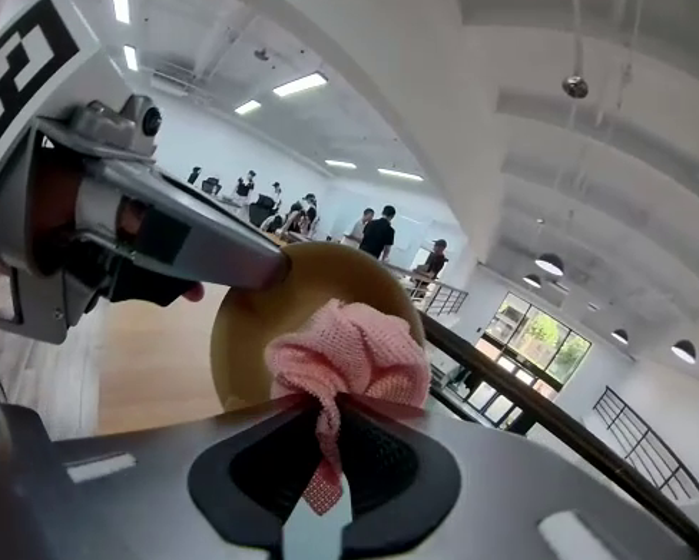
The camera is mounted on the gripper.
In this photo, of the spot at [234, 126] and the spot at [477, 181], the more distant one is the spot at [234, 126].
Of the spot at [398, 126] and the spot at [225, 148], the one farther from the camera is the spot at [225, 148].
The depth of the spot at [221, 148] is 5.13 m.
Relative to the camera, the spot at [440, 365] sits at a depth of 8.23 m.
